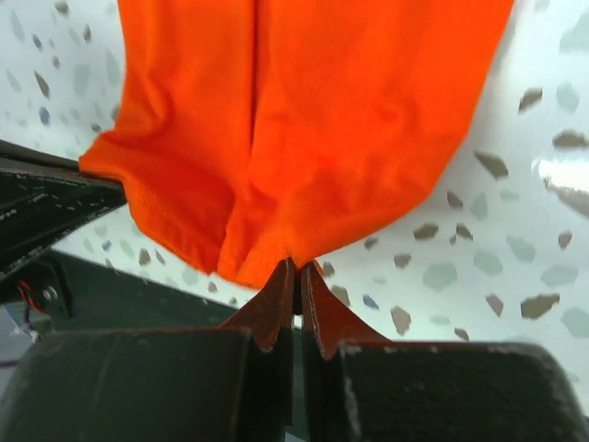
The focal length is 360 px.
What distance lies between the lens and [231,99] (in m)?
0.208

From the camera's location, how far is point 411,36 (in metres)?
0.160

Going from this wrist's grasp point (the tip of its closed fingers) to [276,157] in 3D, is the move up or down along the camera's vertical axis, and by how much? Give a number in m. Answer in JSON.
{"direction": "up", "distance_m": 0.057}

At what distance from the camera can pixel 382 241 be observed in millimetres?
210

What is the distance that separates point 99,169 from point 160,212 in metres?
0.037

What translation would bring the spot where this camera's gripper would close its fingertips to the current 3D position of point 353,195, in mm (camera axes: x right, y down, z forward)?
(27, -33, 32)

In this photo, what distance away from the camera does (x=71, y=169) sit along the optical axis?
0.179 meters

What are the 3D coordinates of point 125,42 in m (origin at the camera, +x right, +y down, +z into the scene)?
(-0.107, -0.112, 0.218)

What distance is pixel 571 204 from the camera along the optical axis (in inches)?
6.41

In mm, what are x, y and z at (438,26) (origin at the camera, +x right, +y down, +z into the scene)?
(59, -87, 155)

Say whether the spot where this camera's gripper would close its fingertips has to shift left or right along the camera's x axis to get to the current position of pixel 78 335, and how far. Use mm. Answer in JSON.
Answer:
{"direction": "left", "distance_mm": 20}

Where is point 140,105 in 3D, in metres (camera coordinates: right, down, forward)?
(-0.099, -0.074, 0.220)

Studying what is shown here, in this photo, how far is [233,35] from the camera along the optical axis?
194mm

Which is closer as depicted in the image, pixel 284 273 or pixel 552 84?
pixel 284 273

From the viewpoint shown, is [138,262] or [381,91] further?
[138,262]

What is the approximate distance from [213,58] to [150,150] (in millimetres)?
65

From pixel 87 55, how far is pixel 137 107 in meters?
0.075

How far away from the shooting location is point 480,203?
0.179m

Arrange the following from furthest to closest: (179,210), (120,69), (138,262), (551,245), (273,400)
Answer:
(138,262) > (120,69) > (179,210) > (551,245) > (273,400)

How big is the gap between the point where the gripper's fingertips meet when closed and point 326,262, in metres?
0.085

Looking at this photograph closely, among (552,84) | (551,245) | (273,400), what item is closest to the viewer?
(273,400)

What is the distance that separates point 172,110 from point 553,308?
24.0 cm

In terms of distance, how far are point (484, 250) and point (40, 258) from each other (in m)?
0.414

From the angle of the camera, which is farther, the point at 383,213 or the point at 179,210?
the point at 179,210

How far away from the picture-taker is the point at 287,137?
199 mm

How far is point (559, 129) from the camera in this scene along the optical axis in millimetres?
154

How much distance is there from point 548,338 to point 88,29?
339 mm
